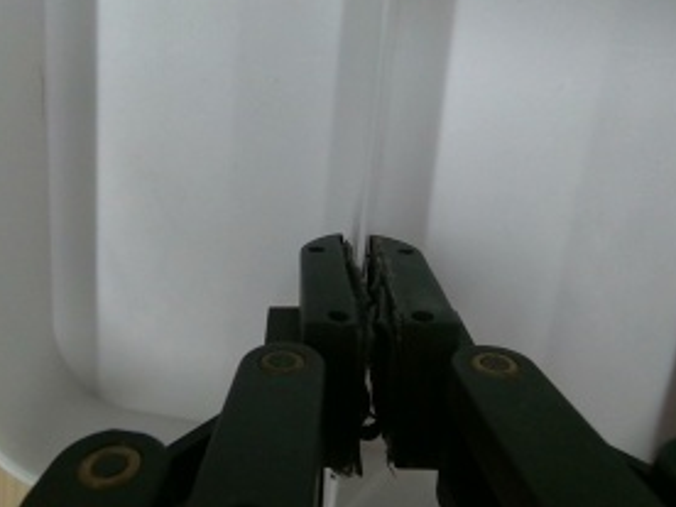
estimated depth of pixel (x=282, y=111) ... 0.171 m
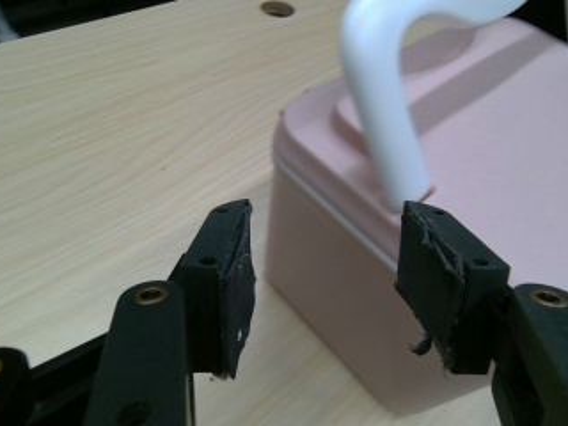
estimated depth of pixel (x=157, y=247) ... 0.298 m
